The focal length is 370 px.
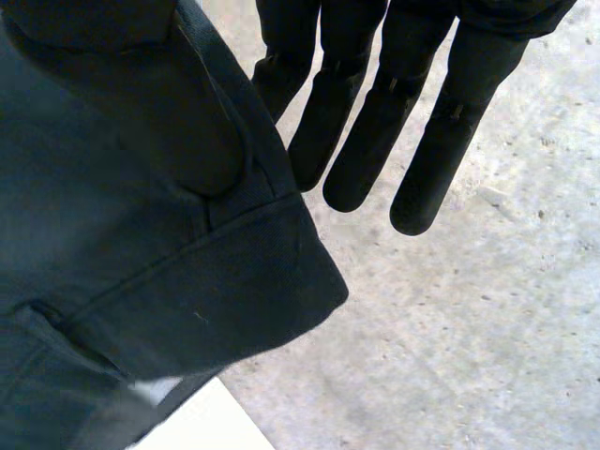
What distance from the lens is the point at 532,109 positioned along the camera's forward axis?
555 millimetres

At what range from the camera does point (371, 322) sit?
0.622m

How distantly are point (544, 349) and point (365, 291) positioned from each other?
0.272 metres

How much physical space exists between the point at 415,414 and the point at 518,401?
15.3cm

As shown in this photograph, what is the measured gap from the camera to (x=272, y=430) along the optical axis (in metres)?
0.674

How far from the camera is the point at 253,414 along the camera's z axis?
687 mm

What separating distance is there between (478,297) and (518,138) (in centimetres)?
25.2

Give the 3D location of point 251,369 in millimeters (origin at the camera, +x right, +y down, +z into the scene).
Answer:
(-85, 279, 695)

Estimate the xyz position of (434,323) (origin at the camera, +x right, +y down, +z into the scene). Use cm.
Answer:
(22.0, 16.3, 58.8)

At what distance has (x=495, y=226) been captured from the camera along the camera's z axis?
56.5cm

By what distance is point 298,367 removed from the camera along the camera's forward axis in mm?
664

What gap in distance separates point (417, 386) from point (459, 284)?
0.588 feet

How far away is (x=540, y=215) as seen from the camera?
1.787 feet

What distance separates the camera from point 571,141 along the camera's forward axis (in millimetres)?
534

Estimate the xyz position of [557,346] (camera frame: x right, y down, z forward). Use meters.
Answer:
(0.377, 0.180, 0.529)

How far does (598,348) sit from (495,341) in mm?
129

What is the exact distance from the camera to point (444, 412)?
57.8cm

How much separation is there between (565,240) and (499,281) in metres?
0.108
